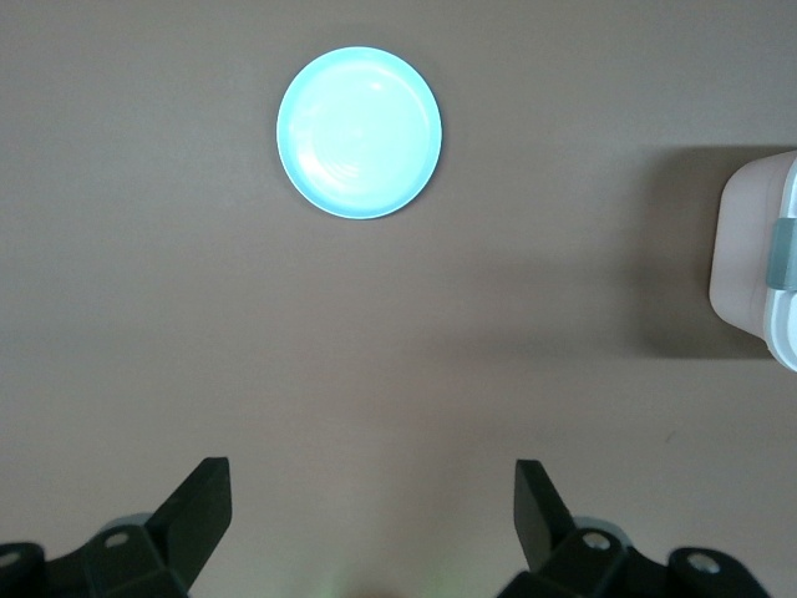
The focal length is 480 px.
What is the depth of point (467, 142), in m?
0.561
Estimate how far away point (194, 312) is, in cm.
60.2
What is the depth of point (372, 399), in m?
0.623
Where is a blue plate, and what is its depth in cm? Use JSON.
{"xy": [358, 121], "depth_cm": 55.3}
